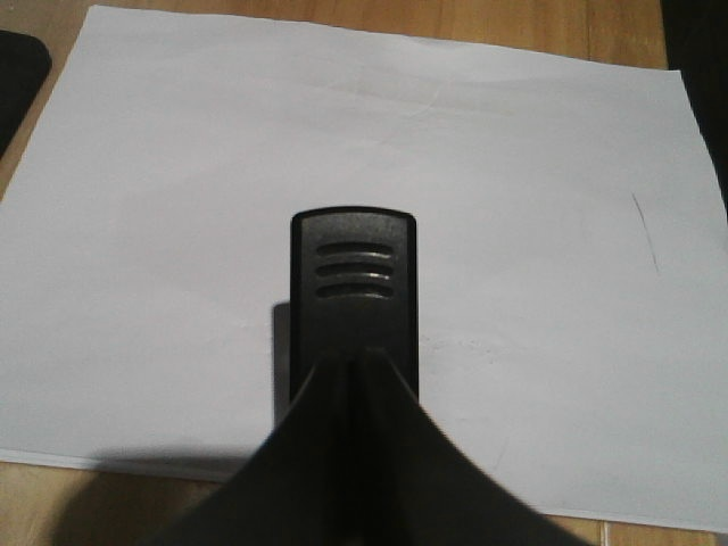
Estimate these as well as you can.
what's the gap in depth from pixel (338, 382) to pixel (452, 243)
Report lengths in metres. Digits only.
Answer:
0.129
what's the gap in depth from pixel (108, 373) to pixel (337, 25)
Report lengths in metres. Digits only.
Answer:
0.077
what's the gap in depth from pixel (490, 214) to pixel (306, 30)
Report lengths in metres. Digits only.
Answer:
0.048
How far is pixel (278, 345) from where the picture was taken (metres)? Digits only.
Answer:
0.210
In three-dimensional space, how far apart are pixel (452, 243) and pixel (490, 214) (metres)? Digits only.
Answer:
0.022
